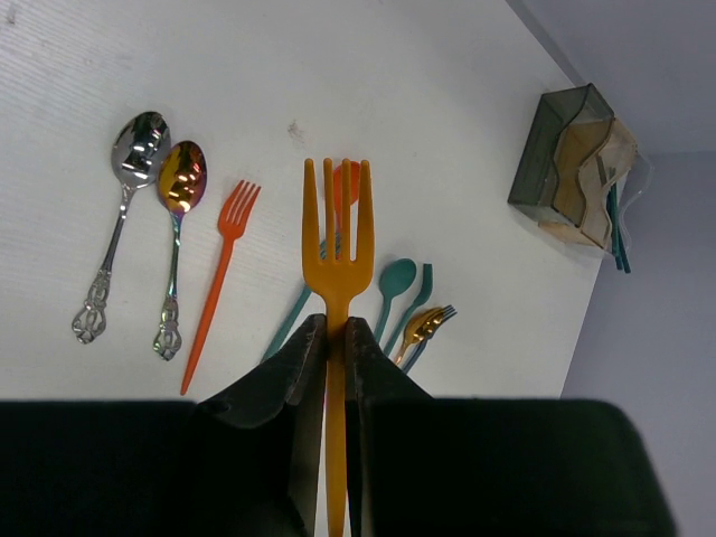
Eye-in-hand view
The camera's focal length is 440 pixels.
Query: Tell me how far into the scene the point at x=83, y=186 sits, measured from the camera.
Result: around 28.3 centimetres
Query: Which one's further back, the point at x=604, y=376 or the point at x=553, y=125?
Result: the point at x=604, y=376
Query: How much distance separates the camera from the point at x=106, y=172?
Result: around 28.9 centimetres
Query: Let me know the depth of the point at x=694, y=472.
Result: around 62.5 centimetres
